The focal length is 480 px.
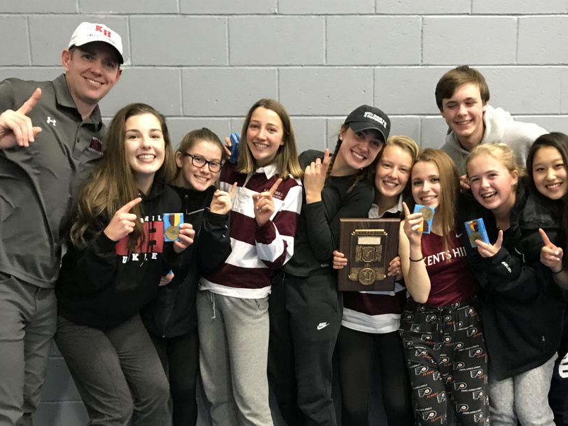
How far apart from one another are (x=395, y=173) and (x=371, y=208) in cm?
23

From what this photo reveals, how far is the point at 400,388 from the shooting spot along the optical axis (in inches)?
95.5

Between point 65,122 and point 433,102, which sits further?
point 433,102

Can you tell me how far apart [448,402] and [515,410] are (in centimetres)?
32

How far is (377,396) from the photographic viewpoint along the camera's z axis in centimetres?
285

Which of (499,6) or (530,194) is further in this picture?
(499,6)

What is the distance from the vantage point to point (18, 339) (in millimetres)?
2050

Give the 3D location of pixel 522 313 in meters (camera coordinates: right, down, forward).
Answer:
(1.16, 0.49, 2.27)

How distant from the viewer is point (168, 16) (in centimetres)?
271

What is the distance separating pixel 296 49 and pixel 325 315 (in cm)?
150

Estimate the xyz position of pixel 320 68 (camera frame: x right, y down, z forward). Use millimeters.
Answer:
(209, -835, 2740)

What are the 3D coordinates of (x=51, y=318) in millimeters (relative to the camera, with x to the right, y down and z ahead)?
(-1045, 474, 2196)

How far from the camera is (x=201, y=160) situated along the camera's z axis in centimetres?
232

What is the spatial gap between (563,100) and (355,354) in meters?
1.92

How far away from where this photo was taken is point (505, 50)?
2714 mm

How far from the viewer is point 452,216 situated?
2.37 meters

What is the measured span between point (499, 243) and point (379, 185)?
0.64 meters

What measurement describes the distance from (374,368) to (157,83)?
208 cm

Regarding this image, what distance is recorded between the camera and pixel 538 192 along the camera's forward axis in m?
2.25

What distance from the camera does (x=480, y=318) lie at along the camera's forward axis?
2365 mm

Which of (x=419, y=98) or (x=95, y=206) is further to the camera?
(x=419, y=98)
